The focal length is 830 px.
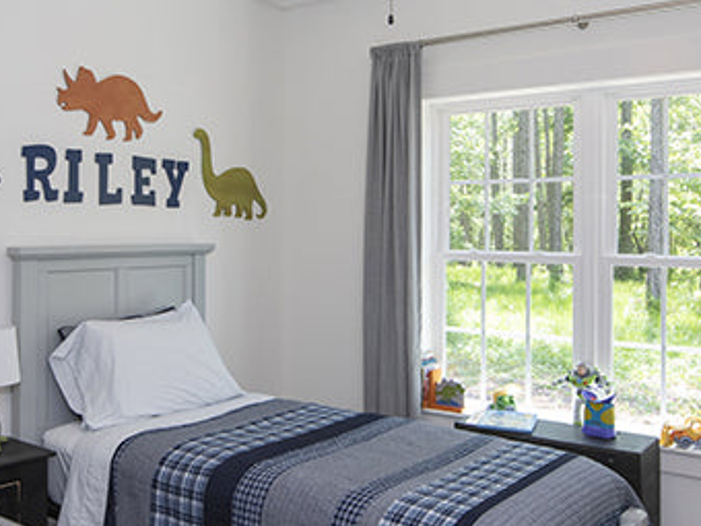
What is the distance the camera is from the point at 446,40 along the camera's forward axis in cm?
403

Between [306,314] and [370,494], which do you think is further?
[306,314]

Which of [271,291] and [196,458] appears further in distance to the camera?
[271,291]

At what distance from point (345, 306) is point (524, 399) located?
1.04 metres

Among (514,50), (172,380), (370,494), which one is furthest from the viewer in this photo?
(514,50)

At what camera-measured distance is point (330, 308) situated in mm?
4459

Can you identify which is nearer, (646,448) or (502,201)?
(646,448)

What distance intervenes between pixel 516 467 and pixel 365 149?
6.94 ft

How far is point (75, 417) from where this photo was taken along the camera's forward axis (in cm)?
334

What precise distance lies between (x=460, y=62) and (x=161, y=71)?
4.68ft

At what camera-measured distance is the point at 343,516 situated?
2260 mm

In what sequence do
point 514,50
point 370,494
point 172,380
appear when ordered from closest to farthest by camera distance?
point 370,494
point 172,380
point 514,50

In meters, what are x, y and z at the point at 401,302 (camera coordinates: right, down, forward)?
(0.24, 0.20, 4.06)

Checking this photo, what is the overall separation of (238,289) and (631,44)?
2.19 m

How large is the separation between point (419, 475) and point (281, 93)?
2711 millimetres

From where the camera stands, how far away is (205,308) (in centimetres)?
406

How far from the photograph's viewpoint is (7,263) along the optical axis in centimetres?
320

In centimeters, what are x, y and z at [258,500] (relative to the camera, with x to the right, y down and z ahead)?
(-28, 71, 242)

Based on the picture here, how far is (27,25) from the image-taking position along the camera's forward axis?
3288 millimetres

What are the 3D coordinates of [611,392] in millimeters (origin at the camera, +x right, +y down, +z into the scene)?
(1085, 551, 3541)

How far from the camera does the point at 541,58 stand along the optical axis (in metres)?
3.83

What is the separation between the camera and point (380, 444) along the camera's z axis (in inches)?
112

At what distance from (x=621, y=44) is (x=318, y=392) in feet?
7.44
